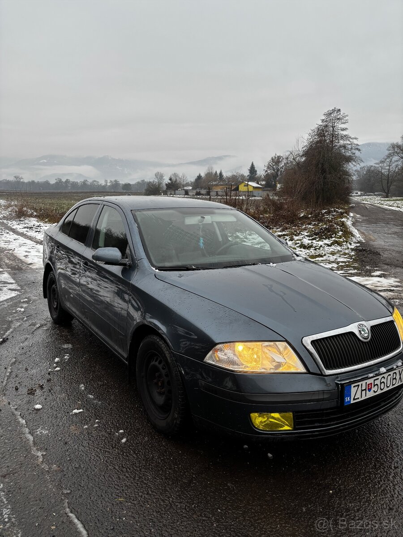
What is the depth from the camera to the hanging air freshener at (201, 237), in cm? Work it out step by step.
Edge pixels: (201, 215), (201, 248)
Actual size parallel to the image plane ≈ 29.4 cm
Size in the image = 248 − 215 = 33 px
Focal length ≈ 400 px
Depth = focal length × actual size / size in the image = 400 × 29.4 / 33 = 356.4 cm
